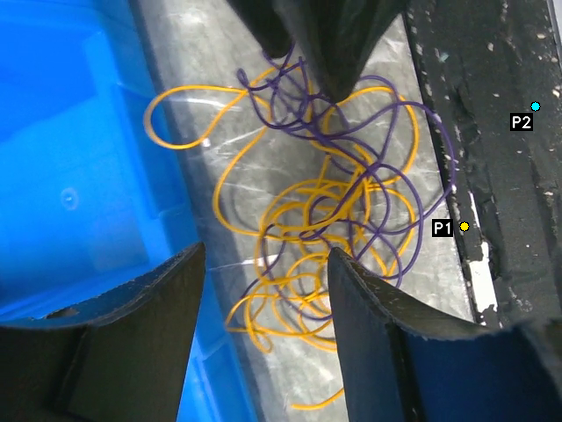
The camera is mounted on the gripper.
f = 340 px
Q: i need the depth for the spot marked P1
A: Somewhere near 0.189 m.
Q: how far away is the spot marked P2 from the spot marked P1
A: roughly 0.069 m
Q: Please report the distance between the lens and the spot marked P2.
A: I'd estimate 0.172 m.
